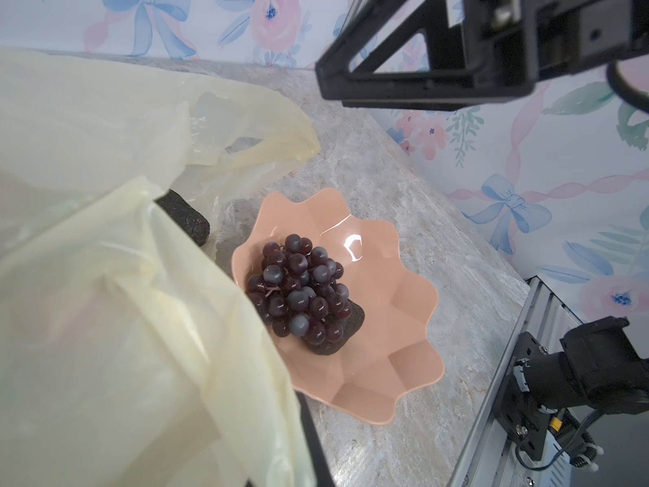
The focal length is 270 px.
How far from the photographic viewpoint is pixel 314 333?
241 millimetres

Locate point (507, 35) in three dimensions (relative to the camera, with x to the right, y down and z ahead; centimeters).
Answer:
(6.2, -6.7, 10.3)

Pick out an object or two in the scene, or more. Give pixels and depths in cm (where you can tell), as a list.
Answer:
- bagged avocado [187,219]
- dish [395,358]: 32.1 cm

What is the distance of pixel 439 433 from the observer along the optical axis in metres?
0.334

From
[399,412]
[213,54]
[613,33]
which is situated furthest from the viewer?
[213,54]

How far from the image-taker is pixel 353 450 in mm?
272

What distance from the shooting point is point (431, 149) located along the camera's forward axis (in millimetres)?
733

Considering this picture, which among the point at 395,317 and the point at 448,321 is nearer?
the point at 395,317

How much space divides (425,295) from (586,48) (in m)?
0.301

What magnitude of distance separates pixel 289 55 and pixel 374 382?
720mm

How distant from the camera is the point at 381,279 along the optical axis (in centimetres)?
39.1

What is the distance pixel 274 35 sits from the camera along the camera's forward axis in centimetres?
62.4

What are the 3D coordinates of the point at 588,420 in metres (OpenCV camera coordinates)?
(0.342, 0.218, 0.396)

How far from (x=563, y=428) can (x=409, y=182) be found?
0.456m

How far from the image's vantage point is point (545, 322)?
58.0 centimetres

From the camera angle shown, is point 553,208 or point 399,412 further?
point 553,208

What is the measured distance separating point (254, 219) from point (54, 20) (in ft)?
1.310

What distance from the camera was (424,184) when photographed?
67.2 cm
